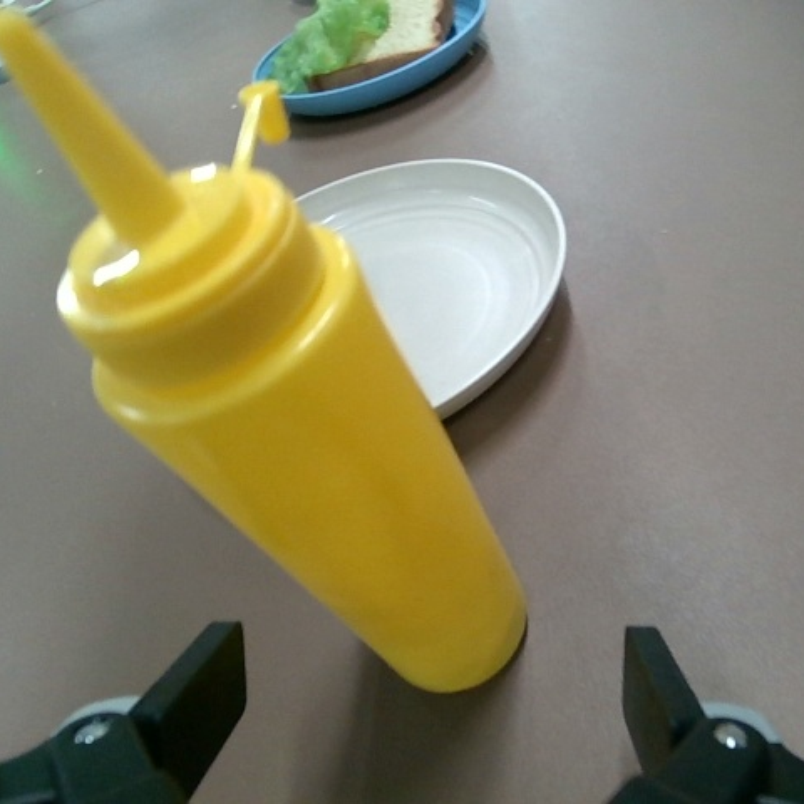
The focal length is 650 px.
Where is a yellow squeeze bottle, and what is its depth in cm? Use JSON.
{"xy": [228, 322], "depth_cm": 9.0}
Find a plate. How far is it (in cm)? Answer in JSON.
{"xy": [454, 238], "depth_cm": 33.3}
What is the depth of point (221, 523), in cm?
25.8
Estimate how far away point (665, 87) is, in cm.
39.8
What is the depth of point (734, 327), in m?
0.258
